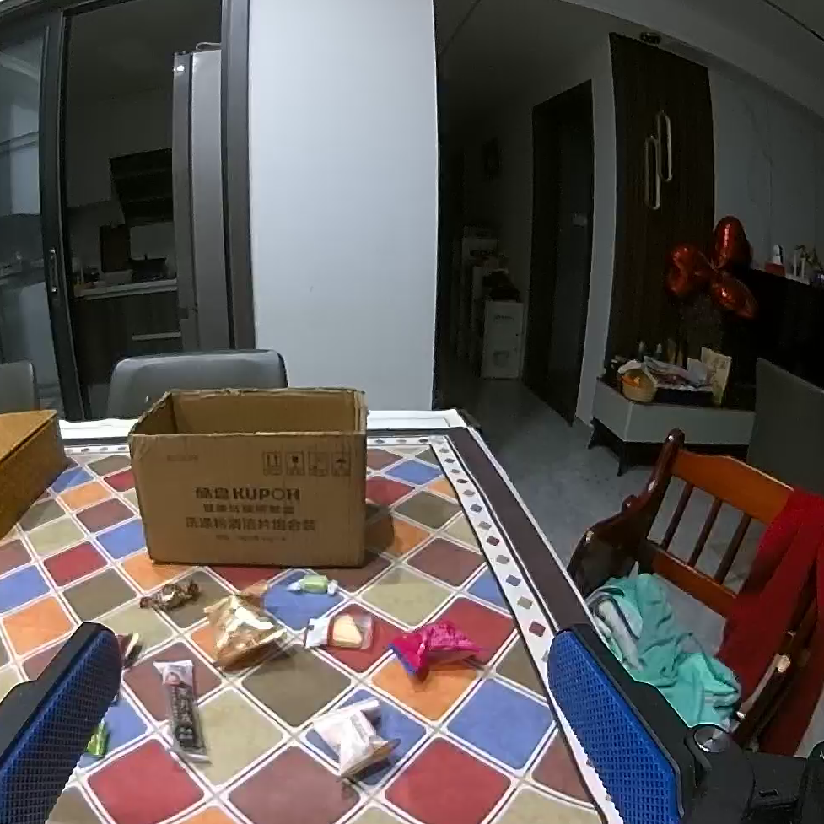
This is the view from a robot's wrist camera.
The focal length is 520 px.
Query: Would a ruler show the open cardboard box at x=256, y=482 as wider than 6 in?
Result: yes
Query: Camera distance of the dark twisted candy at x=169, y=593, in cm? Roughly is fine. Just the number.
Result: 46
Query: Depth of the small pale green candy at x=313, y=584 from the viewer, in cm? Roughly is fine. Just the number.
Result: 49
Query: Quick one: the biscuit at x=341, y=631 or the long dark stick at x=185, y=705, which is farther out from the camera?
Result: biscuit
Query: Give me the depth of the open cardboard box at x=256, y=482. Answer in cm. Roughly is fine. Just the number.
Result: 48
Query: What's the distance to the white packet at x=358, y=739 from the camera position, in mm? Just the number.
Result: 306
